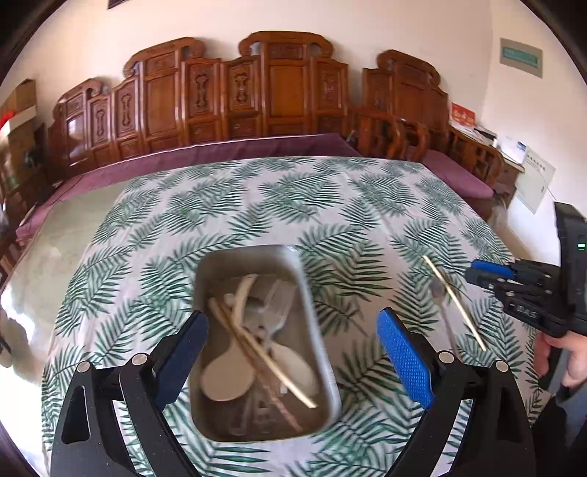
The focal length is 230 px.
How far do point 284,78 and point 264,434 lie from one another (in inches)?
53.77

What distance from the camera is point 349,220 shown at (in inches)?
16.03

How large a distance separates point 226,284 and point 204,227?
141mm

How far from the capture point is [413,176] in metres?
0.589

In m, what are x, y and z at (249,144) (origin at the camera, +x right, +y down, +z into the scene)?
(-0.212, -0.513, 1.001)

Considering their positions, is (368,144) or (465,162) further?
(465,162)

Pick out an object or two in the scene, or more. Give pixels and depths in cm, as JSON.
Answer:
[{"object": "grey tray", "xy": [323, 352], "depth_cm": 17.9}, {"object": "metal spoon", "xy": [442, 308], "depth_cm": 27.1}, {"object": "leaf-print tablecloth", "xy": [257, 206], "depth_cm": 42.8}]

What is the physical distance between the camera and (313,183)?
50.3 centimetres

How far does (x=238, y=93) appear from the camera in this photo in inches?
38.27

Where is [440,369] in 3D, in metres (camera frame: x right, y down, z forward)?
(0.056, 0.046, 0.064)

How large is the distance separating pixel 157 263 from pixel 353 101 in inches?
52.92

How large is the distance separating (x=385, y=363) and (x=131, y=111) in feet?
5.075

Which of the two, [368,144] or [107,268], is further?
[368,144]

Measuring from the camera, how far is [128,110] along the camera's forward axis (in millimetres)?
862

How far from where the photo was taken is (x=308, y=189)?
1.580ft

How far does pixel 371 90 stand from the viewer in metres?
1.049

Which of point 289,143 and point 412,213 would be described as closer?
point 412,213

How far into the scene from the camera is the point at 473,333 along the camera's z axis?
0.776ft
